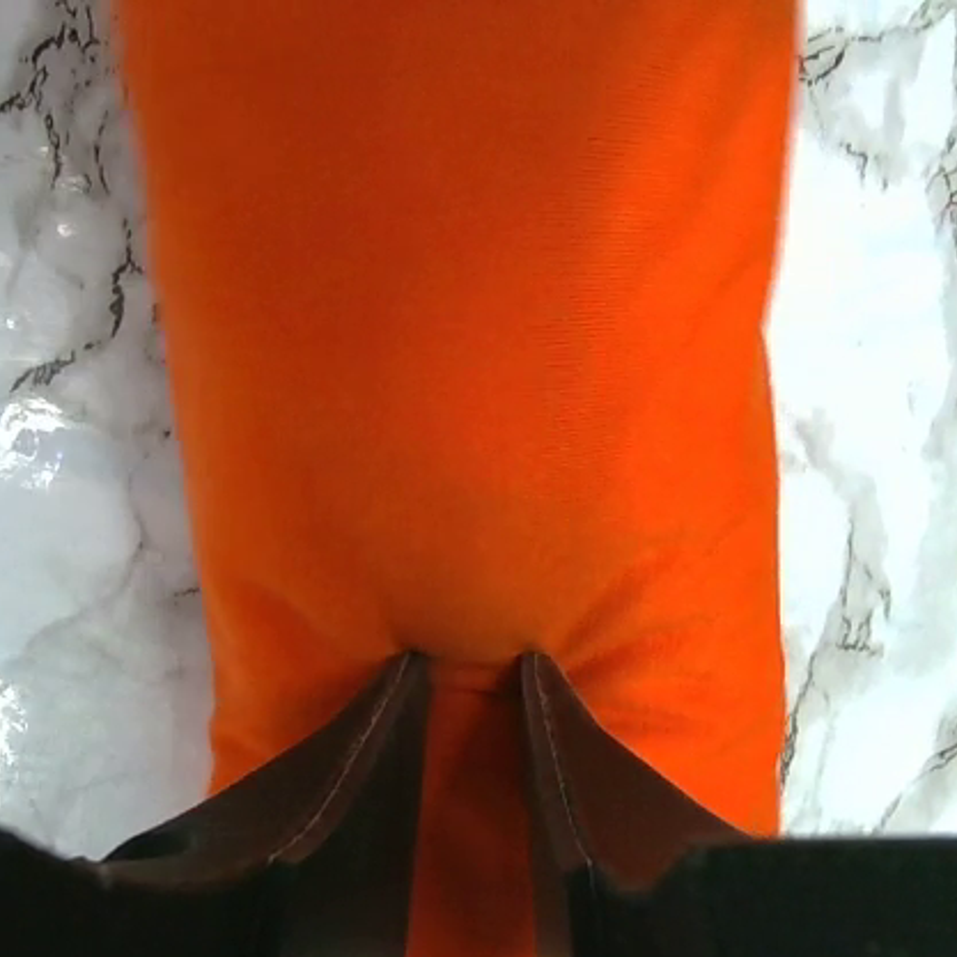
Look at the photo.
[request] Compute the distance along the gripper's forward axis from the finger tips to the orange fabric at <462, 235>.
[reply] roughly 0.020 m
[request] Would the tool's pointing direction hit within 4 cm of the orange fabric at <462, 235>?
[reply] no
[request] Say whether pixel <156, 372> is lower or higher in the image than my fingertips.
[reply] higher
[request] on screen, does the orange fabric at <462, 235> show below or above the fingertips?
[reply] above
